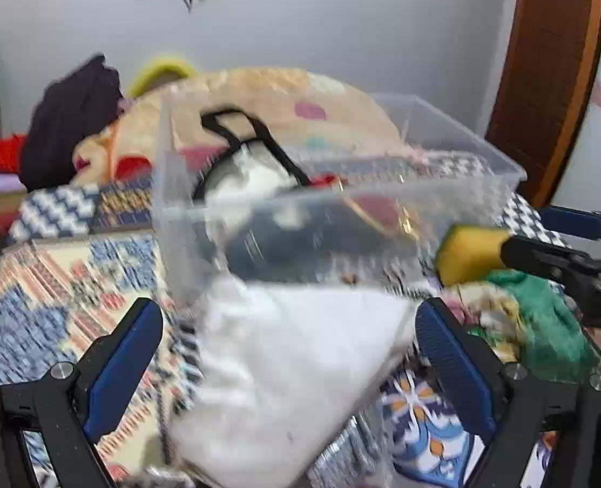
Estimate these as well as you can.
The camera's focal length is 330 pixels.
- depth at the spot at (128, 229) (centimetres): 22.9
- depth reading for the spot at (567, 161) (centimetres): 105.2
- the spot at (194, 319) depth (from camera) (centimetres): 18.2
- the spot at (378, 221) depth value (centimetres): 18.8
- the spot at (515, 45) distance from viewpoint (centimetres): 161.4
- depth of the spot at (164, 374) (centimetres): 15.4
